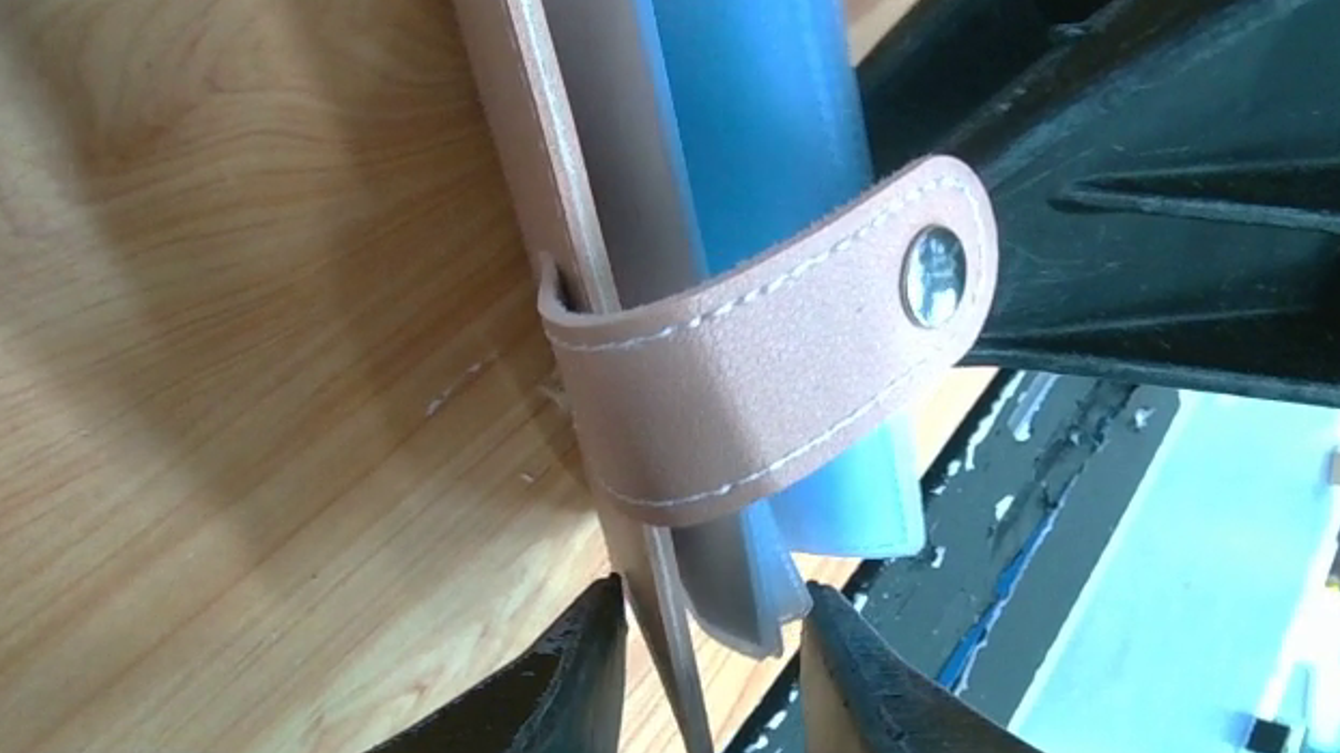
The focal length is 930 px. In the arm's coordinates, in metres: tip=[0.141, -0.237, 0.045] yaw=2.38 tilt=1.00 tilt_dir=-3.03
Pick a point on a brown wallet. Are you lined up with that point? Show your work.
Brown wallet: at (734, 381)
Where the gripper would land, going straight down: (559, 548)
Gap right in the image ≈ -0.042 m (measured parallel to the ground, though from here the point appears right of the landing spot)
Gap up in the image ≈ 0.039 m
Image right, in the arm's axes = (cos(yaw), sin(yaw)) = (cos(2.38), sin(2.38)) = (-0.724, 0.690)
Image up, in the arm's axes = (-sin(yaw), cos(yaw)) = (-0.690, -0.724)
Move = gap right × image right + gap up × image up = -0.042 × (-0.724, 0.690) + 0.039 × (-0.690, -0.724) = (0.003, -0.057) m
Target = tip + move = (0.141, -0.237) + (0.003, -0.057) = (0.144, -0.294) m
Length of the move = √(0.003² + (-0.057)²) = 0.057 m
Lined up (within 0.02 m)? 0.057 ≥ 0.02, so no
